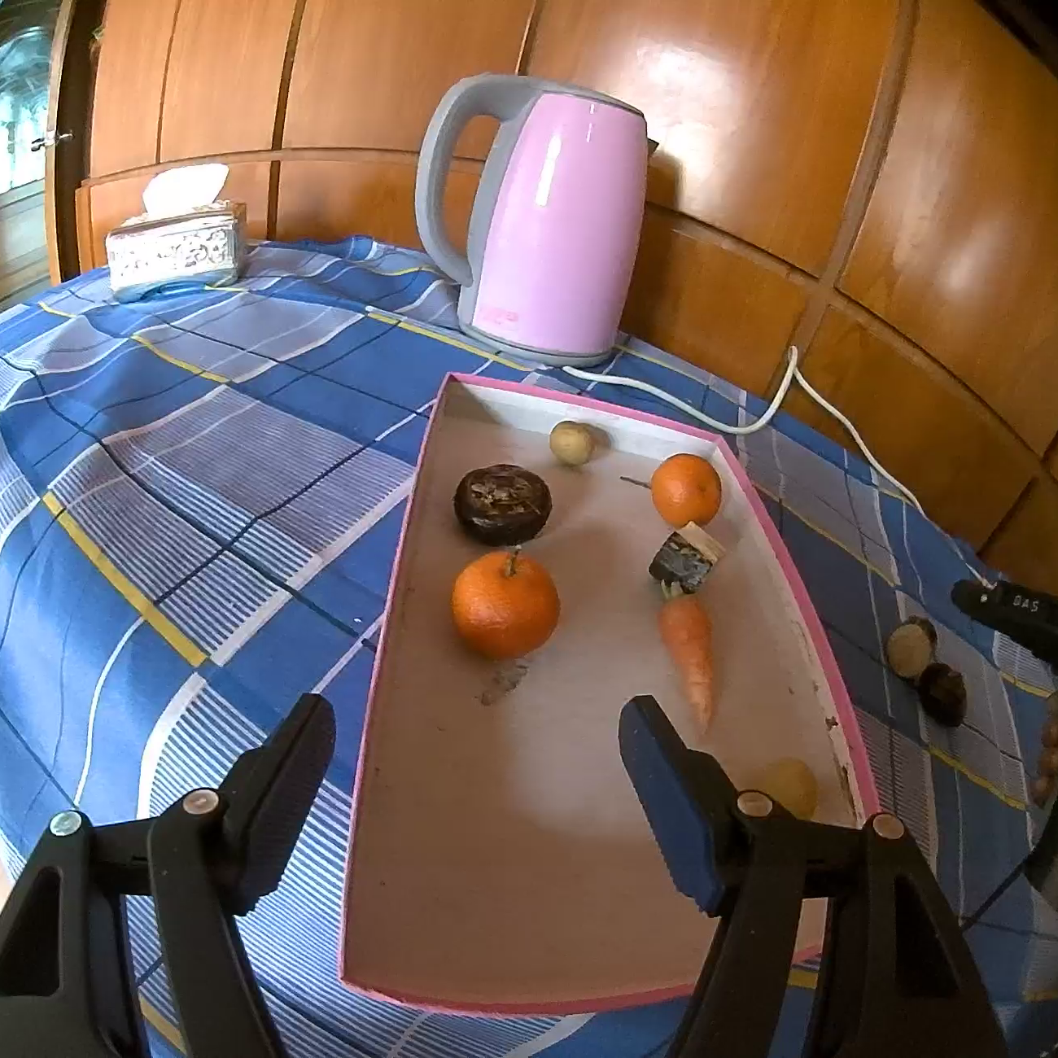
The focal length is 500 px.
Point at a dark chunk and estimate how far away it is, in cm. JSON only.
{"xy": [684, 560], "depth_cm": 20.9}
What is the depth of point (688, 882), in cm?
6.5
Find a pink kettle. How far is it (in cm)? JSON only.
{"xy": [549, 220], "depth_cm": 30.8}
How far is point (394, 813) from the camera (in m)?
0.141
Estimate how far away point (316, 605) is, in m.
0.191
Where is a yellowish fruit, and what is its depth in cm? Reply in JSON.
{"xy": [789, 786], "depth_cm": 14.3}
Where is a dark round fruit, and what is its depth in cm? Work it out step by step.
Position in the image: (502, 503)
Edges: (453, 506), (552, 506)
Size in the image = 552 - 453 = 99 px
Actual size ≈ 4.5 cm
Depth = focal length · actual size / size in the image = 500 · 4.5 / 99 = 22.7 cm
